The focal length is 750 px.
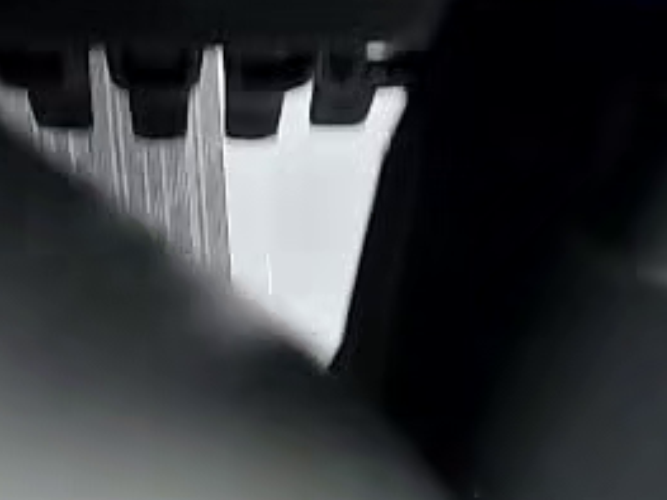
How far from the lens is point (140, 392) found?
62 mm

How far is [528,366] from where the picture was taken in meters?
0.06

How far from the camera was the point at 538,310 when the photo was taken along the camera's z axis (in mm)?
56

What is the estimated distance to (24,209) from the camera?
0.219ft

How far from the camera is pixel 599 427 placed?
57 mm

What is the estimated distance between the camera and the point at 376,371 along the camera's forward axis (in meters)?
0.07

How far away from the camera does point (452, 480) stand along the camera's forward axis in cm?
6.1

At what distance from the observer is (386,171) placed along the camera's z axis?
0.07 metres

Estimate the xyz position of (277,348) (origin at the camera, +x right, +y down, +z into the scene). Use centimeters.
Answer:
(-0.5, 0.8, 6.4)

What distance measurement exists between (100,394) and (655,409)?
1.61 inches

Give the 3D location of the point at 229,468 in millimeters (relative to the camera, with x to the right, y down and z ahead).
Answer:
(-8, 18, 61)

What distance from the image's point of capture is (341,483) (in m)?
0.06

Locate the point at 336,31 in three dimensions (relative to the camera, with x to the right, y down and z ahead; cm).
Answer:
(0.0, -1.7, 6.5)
